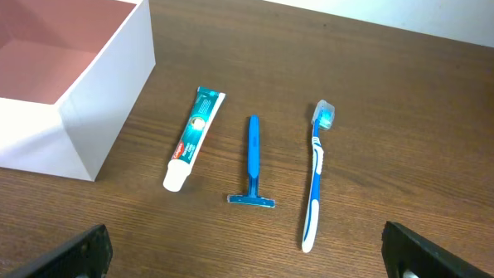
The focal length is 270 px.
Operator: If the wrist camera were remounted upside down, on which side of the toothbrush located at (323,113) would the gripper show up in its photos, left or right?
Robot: Right
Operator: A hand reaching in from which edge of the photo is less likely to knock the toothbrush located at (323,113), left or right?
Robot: Left
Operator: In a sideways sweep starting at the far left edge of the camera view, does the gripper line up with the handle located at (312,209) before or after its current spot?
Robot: After
